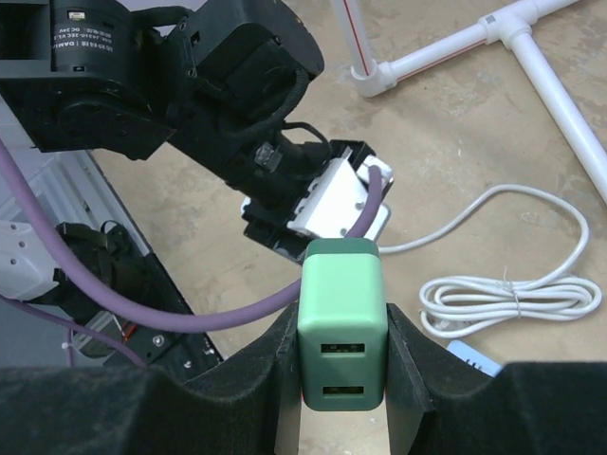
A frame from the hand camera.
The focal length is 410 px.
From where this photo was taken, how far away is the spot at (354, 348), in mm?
Around 114 millimetres.
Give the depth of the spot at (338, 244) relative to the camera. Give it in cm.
Around 14.1 centimetres.
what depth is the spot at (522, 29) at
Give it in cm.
Around 46.9 centimetres.
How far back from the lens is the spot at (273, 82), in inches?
Around 9.9 inches.
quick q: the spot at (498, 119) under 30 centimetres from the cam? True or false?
False.
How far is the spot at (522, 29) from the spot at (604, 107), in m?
Around 0.134 metres.
